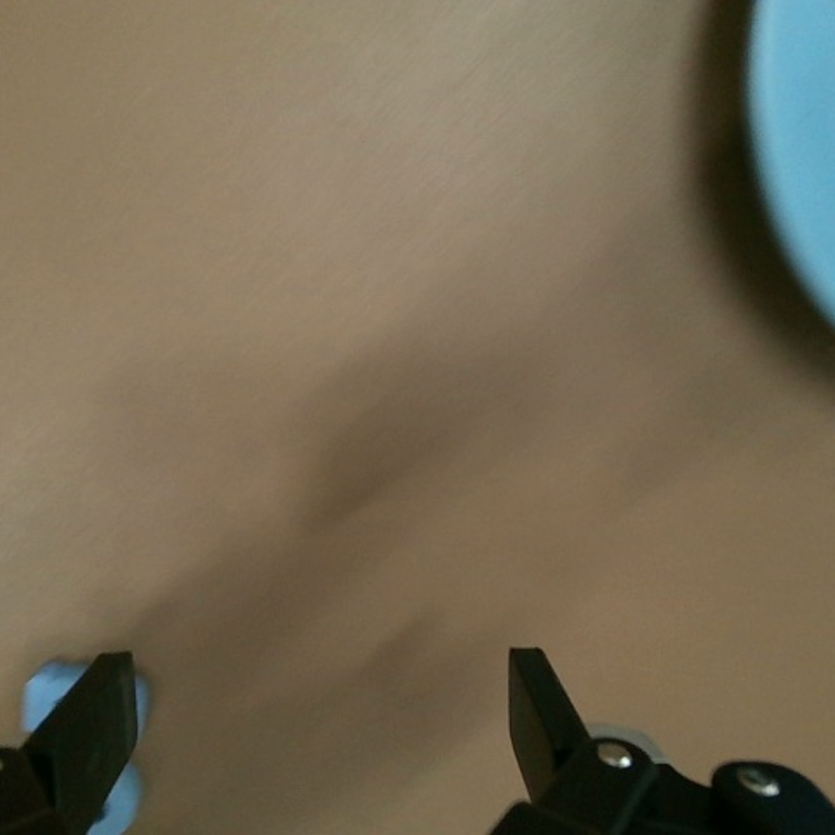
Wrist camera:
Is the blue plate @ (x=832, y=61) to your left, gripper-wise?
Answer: No
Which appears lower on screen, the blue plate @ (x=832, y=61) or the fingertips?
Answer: The fingertips
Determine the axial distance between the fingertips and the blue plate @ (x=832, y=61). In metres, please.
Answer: 0.043
